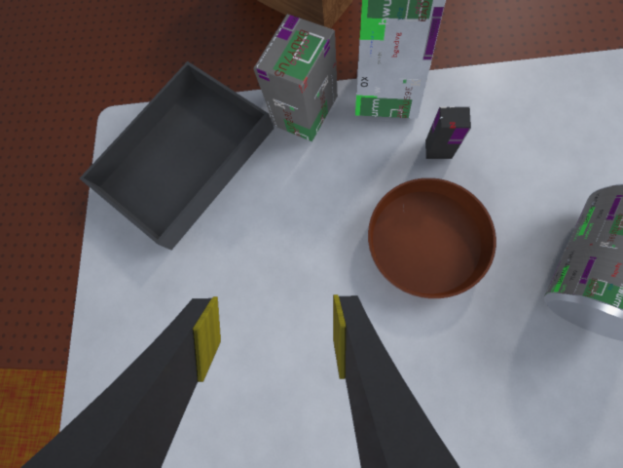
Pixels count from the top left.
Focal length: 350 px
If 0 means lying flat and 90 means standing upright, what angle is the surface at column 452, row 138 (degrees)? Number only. 90
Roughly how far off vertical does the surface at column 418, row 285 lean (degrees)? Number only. 90
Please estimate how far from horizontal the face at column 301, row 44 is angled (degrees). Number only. 0
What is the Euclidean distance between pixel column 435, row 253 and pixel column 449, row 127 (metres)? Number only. 0.116
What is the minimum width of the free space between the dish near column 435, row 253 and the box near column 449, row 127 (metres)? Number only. 0.031
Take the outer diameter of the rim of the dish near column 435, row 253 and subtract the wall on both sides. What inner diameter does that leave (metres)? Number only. 0.110
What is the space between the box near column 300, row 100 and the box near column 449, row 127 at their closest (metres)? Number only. 0.109
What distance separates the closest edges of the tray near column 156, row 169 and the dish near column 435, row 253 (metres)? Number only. 0.147
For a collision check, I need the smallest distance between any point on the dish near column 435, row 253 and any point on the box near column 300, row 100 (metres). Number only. 0.103
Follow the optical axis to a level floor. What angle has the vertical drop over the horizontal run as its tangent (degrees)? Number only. 74
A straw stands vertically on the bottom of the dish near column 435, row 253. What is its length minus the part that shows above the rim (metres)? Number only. 0.021
